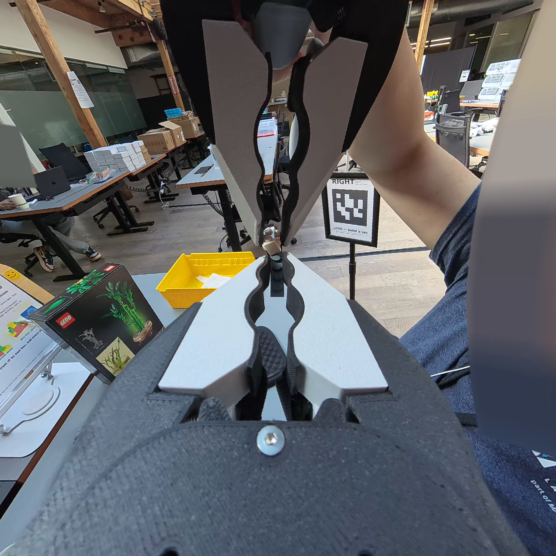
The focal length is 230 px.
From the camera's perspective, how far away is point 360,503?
0.137ft

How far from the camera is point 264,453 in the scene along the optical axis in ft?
0.161

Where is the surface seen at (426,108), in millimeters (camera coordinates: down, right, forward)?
(-2718, 2383, 3739)

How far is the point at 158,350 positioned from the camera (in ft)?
0.246

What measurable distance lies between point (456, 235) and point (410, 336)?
0.190m

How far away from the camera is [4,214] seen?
1936 millimetres

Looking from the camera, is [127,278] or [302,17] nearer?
[302,17]

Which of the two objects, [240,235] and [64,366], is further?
[240,235]

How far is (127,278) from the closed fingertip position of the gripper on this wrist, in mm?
588

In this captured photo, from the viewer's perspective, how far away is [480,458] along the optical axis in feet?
0.848

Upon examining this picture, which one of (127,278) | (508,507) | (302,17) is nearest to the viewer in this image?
(302,17)

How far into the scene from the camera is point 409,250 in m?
2.192

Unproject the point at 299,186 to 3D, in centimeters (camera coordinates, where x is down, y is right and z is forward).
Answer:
(-4.9, 1.2, 12.5)

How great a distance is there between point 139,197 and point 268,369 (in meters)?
5.097

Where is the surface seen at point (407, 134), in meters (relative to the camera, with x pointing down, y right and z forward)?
(-0.168, 0.152, 0.273)

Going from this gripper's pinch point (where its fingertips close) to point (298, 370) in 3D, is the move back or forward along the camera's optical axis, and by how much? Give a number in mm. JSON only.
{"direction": "back", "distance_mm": 82}

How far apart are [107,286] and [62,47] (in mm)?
7219

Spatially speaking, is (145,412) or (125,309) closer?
(145,412)

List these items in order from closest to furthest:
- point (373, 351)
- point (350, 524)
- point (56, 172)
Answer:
point (350, 524)
point (373, 351)
point (56, 172)

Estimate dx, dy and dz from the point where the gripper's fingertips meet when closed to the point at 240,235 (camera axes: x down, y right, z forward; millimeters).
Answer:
(-482, -439, 2560)

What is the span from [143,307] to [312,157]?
677mm

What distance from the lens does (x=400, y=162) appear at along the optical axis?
0.994 ft

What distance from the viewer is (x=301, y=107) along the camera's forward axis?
108 mm

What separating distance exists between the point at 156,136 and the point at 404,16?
15.318 feet

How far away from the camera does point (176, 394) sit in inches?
2.50

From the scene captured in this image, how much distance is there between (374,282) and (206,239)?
6.653ft

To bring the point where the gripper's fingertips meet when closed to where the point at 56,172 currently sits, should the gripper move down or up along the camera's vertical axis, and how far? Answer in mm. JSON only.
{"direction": "up", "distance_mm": 986}
